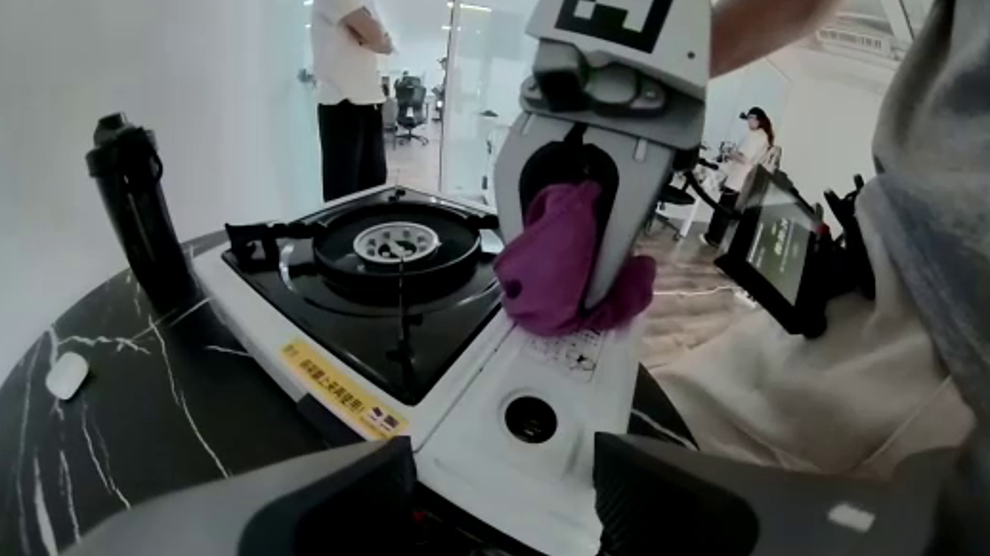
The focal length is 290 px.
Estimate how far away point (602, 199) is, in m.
0.146
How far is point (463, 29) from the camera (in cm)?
201.2
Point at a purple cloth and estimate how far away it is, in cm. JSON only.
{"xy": [543, 268], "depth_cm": 13.3}
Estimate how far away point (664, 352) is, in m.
1.546
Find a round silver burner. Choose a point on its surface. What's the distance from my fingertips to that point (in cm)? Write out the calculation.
Where the fingertips would meet: at (526, 429), depth ≈ 11.0 cm
Round silver burner: at (396, 241), depth ≈ 23.6 cm
Ahead = object depth − fingertip depth = 23.6 − 11.0 = 12.6 cm
Right of the fingertips ≈ -10.2 cm
Down from the fingertips ≈ -10.1 cm
Straight-line distance = √(ahead² + right² + down²) = √(12.6² + (-10.2)² + (-10.1)²) = 19.1 cm
